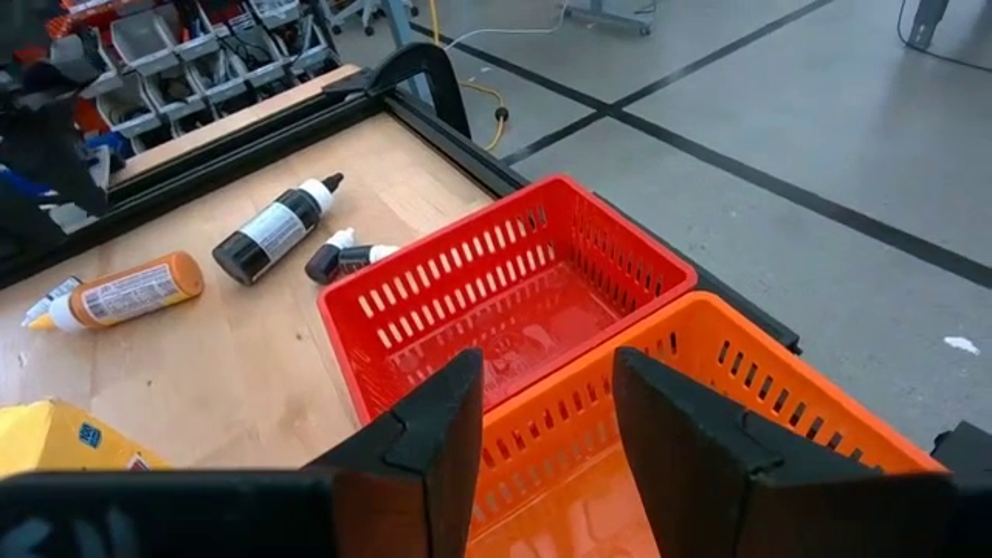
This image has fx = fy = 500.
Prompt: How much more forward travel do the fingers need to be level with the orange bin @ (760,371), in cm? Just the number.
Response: 6.8

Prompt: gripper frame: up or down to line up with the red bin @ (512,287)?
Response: down

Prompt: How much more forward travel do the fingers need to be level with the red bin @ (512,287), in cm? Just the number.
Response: 18.8

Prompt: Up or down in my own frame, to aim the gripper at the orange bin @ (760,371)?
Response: down

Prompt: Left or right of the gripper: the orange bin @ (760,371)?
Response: right

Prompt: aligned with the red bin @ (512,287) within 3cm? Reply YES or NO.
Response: NO

